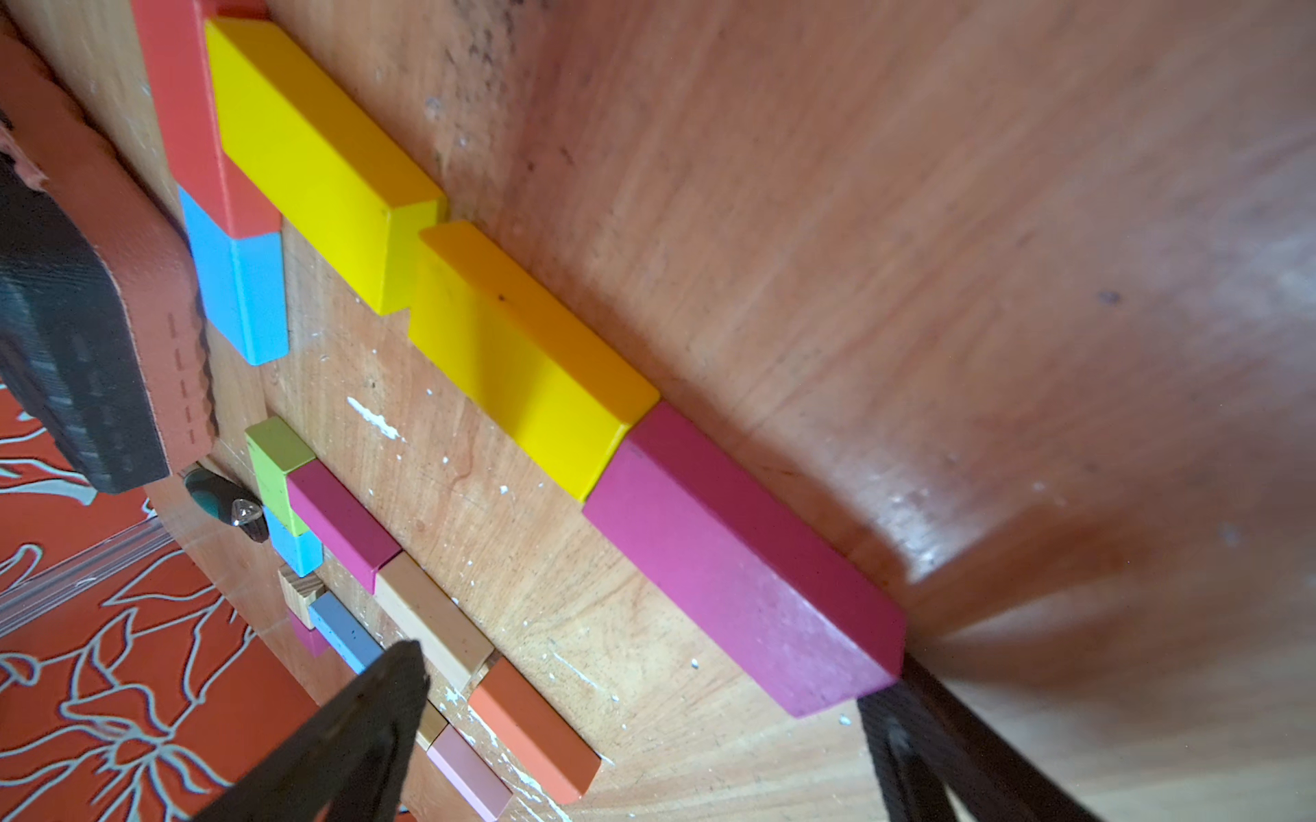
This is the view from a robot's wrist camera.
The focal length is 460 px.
Operator: Test: the magenta block @ column 756, row 577 width greater than 4.5 cm? Reply YES or NO.
Robot: NO.
Operator: How far back from the lens is the blue block @ column 240, row 266? In centimeters, please.
Robot: 14.7
